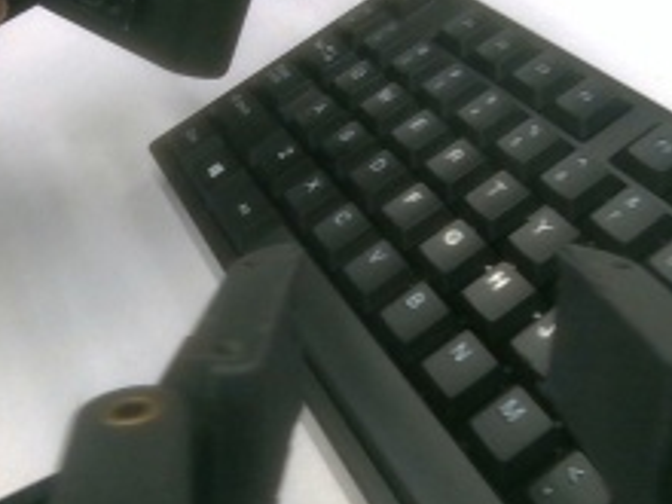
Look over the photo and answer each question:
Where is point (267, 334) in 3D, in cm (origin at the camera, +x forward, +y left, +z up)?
(7.8, 0.8, -1.0)

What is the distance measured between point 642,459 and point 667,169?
115 millimetres

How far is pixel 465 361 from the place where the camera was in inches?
6.12

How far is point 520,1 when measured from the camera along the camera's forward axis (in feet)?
0.856

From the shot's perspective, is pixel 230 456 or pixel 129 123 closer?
pixel 230 456

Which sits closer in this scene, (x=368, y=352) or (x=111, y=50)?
(x=368, y=352)

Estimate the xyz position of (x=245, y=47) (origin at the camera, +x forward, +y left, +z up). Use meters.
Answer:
(0.298, 0.040, 0.091)

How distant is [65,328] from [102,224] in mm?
44

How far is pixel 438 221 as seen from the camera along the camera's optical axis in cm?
18.4

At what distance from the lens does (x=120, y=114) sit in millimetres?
293

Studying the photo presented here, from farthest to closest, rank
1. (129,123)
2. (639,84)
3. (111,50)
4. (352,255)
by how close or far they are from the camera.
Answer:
(111,50) → (129,123) → (639,84) → (352,255)

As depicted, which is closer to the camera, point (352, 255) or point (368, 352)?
point (368, 352)

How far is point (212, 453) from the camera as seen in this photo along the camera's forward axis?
0.233 ft

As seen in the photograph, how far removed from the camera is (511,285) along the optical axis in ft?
0.533

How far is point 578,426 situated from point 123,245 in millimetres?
191

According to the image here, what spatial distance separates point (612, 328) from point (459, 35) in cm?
16.6

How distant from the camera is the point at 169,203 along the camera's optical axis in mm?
250

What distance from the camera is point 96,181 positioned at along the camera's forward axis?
10.65 inches

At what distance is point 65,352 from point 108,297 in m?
0.022

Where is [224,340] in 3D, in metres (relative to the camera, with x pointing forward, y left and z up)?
(0.076, 0.013, -0.010)

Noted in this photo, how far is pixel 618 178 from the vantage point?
0.567 feet

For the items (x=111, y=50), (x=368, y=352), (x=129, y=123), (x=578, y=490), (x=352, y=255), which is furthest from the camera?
(x=111, y=50)

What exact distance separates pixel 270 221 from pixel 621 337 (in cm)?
13.9
